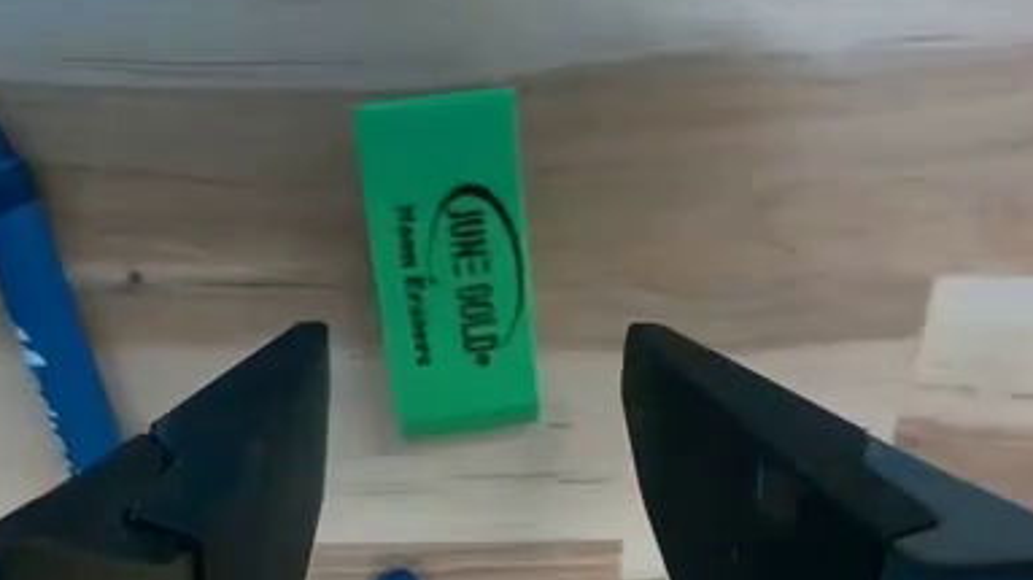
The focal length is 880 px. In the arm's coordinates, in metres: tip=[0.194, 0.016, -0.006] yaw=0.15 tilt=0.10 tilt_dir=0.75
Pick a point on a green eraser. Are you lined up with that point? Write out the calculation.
Green eraser: pixel (440, 141)
Going straight down, the gripper lands at: (487, 350)
Error right in the picture: about -0.007 m
Error up in the picture: about 0.028 m
Picture right, in the arm's axes = (cos(yaw), sin(yaw)) = (cos(0.15), sin(0.15)) = (0.989, 0.149)
Picture up, in the arm's axes = (-sin(yaw), cos(yaw)) = (-0.149, 0.989)
Move = error right * picture right + error up * picture up = -0.007 * (0.989, 0.149) + 0.028 * (-0.149, 0.989) = (-0.011, 0.027) m
New position = tip + move = (0.194, 0.016) + (-0.011, 0.027) = (0.183, 0.043) m
Distance to move = sqrt((-0.011)^2 + 0.027^2) = 0.029 m
Lined up (within 0.02 m)? 0.029 >= 0.02, so no
